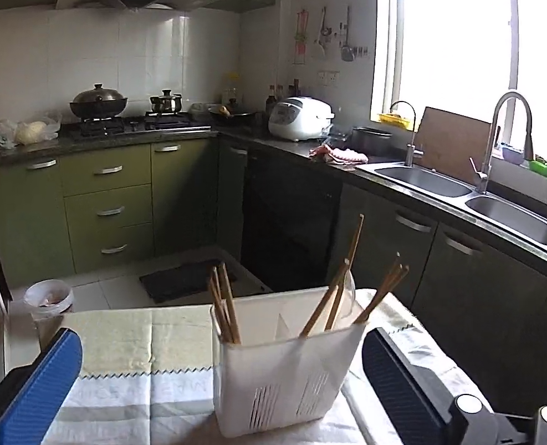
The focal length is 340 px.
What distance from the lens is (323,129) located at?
169.6 centimetres

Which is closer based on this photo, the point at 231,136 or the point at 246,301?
the point at 246,301

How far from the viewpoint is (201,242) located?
2056 mm

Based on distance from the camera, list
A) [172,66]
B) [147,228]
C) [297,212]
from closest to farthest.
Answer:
[297,212]
[147,228]
[172,66]

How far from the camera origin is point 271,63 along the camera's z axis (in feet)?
6.826

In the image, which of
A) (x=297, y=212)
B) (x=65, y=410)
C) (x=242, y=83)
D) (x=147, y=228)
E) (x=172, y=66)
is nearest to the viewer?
(x=65, y=410)

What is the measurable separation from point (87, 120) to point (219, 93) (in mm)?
1010

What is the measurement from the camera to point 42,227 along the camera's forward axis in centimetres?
141.0

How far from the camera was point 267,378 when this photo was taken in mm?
291

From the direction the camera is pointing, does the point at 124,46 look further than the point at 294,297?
Yes

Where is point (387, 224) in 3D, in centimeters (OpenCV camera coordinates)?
(38.3, 0.4, 110.4)

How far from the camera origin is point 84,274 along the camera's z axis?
1.651m

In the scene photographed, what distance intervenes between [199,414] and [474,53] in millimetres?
1750

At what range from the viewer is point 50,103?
1.637 m

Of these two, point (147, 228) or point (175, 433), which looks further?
point (147, 228)

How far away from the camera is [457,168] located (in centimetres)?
132.0

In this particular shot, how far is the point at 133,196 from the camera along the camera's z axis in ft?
5.490

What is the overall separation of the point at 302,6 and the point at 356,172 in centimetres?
135.4

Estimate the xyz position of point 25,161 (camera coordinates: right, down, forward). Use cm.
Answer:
(-112.0, -29.8, 124.9)

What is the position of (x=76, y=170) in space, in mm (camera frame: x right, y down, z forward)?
(-934, -264, 1428)

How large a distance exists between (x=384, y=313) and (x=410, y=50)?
154.7cm

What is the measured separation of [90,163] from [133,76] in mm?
790

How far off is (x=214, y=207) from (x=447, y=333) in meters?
1.463
